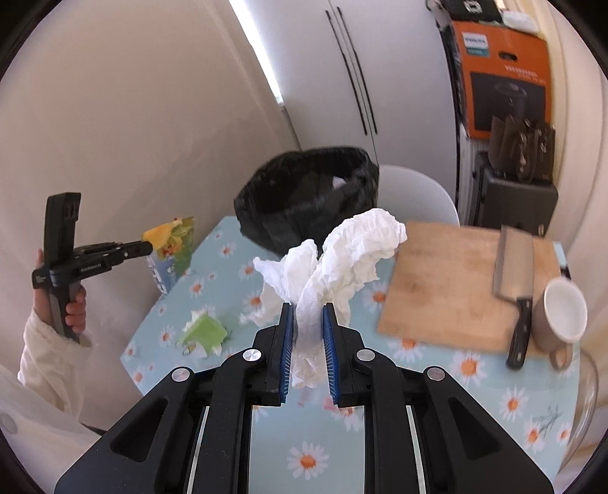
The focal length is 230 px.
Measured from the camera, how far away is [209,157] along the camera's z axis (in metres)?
0.736

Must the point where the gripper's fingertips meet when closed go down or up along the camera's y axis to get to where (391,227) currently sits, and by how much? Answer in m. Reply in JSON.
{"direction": "up", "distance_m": 0.052}

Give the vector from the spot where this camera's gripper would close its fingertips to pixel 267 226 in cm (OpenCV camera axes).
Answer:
(-5.2, -7.4, 20.2)

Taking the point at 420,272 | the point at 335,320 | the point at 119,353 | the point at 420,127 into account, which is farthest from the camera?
the point at 420,127

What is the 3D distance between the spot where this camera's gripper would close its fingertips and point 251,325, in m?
0.335

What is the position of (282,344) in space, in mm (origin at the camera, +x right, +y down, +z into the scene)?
(-8, 36, 87)

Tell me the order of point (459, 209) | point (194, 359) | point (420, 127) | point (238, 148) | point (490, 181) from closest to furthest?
point (194, 359)
point (490, 181)
point (238, 148)
point (420, 127)
point (459, 209)

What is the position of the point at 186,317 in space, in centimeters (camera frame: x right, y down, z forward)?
(-28.4, 15.7, 50.5)

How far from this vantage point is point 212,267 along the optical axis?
1.981ft

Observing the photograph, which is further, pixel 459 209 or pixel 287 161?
pixel 459 209

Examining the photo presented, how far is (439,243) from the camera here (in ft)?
1.281

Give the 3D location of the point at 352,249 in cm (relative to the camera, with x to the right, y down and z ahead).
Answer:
(2.6, -0.2, 12.3)

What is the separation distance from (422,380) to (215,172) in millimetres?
858

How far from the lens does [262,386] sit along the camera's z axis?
0.067m

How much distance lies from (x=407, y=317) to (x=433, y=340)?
0.057 meters

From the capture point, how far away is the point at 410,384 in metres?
0.067

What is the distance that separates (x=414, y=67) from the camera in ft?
2.583

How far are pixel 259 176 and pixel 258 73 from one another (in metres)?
0.974

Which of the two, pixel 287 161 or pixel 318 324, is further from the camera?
pixel 287 161

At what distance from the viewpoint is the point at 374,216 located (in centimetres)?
13.1

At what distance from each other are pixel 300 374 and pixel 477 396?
27.8cm

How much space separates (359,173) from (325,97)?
3.769 ft

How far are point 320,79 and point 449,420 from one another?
4.726ft

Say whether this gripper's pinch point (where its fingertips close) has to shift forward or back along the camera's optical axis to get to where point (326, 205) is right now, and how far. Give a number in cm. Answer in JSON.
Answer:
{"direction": "forward", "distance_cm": 15.3}

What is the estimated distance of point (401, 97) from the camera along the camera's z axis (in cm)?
94.9

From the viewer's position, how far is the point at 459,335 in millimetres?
270

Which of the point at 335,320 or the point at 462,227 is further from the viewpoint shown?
the point at 462,227
